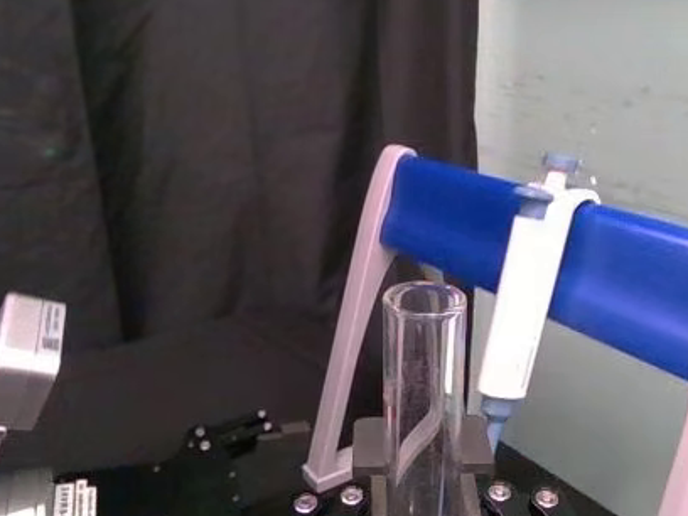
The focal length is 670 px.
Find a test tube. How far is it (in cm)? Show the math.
Location: (420, 513)
Opposite edges: (387, 429), (459, 429)
Apparent size = 459 - 387 = 72 px
Actual size ≈ 1.6 cm
Distance from the camera = focal length · actual size / apparent size = 670 · 1.6 / 72 = 14.9 cm
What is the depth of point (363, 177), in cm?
87.2
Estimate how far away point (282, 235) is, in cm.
85.9
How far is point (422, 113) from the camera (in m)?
0.87
